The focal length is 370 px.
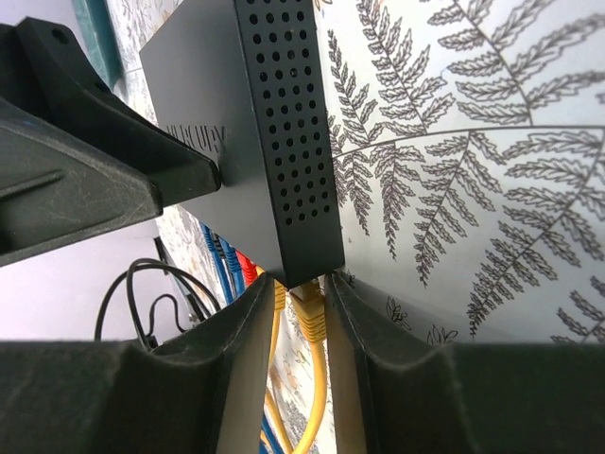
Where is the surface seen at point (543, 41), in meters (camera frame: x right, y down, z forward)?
(0.040, -0.032, 0.061)

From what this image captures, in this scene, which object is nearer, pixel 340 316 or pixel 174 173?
pixel 340 316

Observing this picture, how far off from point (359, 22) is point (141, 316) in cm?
85.4

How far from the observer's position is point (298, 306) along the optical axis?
0.151 metres

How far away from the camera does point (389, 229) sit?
111 millimetres

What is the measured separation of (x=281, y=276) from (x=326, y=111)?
0.057m

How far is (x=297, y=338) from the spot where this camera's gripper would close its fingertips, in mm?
77

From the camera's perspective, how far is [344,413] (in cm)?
8.3

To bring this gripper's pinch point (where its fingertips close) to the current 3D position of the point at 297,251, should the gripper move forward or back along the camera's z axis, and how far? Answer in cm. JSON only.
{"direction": "back", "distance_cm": 2.3}

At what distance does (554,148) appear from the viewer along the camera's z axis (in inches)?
2.54

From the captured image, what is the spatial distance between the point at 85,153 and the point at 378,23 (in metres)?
0.098

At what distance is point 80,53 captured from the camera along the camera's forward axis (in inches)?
7.08

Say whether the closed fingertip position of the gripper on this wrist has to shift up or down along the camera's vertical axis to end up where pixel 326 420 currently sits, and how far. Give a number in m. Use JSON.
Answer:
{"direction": "down", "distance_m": 0.090}

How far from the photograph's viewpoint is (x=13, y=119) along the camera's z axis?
4.71 inches

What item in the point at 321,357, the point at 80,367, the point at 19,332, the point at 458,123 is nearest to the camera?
the point at 80,367

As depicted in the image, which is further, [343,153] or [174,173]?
[174,173]

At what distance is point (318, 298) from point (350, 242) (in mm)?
30

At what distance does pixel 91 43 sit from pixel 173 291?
516 mm

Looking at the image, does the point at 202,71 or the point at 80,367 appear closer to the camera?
the point at 80,367

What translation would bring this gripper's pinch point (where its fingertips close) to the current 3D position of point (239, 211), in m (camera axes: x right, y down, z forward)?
(-0.024, -0.027, -0.002)

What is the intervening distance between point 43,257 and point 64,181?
2.217ft

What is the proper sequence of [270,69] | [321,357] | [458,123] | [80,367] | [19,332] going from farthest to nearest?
[19,332] > [321,357] > [270,69] > [458,123] > [80,367]

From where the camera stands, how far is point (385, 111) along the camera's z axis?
3.82 inches

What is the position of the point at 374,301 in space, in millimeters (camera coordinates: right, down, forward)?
(25, 24, 130)

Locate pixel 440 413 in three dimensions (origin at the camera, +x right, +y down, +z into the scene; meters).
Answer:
(0.013, 0.018, 0.035)

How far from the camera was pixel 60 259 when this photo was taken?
0.688 m

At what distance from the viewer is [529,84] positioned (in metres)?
0.065
